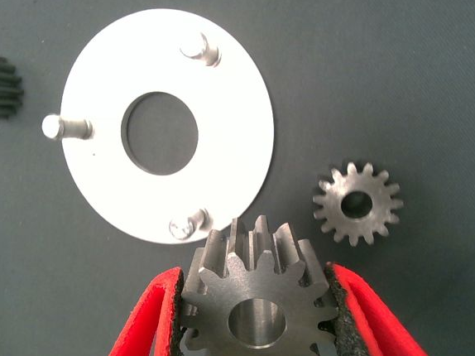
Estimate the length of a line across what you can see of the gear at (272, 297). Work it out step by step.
Real size ≈ 3.8 cm
Endpoints: (183, 312), (328, 288)
Size in the image = √((328 - 183)² + (312 - 288)²) = 147 px
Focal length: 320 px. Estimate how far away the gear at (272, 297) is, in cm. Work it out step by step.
Depth = focal length × real size / size in the image = 320 × 3.8 / 147 = 8.3 cm
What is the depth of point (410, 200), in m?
0.171
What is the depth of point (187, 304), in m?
0.085
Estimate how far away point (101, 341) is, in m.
0.238
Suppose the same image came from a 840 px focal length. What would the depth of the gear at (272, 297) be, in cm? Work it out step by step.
Depth = focal length × real size / size in the image = 840 × 3.8 / 147 = 21.7 cm
